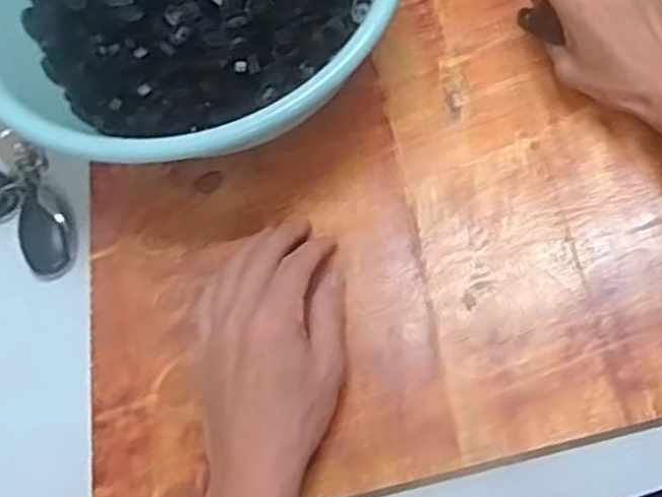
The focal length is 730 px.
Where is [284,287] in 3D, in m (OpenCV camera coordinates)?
(-0.026, 0.022, 0.462)

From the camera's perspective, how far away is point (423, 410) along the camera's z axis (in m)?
0.472

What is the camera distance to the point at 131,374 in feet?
1.681

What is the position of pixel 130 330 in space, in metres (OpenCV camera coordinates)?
(-0.127, 0.051, 0.523)

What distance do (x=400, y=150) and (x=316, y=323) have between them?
140 millimetres

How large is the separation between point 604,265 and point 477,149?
4.77 inches

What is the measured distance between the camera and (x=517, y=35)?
0.531 metres

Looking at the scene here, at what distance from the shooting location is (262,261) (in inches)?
18.95

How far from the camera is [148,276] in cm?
53.3

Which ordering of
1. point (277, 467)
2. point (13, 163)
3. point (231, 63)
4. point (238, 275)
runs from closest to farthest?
point (277, 467), point (238, 275), point (231, 63), point (13, 163)

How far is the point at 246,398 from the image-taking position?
43.9cm

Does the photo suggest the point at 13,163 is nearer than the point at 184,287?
No

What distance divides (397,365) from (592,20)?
259 millimetres

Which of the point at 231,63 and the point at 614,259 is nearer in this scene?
the point at 614,259

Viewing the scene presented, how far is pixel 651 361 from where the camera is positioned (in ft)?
1.466

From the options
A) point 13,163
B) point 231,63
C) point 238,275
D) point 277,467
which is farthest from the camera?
point 13,163

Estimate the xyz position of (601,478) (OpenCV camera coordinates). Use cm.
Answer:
(18.4, 15.5, 49.4)

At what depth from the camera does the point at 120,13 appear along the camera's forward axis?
0.565 metres

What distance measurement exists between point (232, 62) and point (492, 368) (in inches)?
11.06

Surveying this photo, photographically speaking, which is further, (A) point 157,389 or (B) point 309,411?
(A) point 157,389

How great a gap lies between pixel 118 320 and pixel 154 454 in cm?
9.2

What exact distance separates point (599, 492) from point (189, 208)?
34.1 cm

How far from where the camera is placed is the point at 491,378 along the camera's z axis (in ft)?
1.523
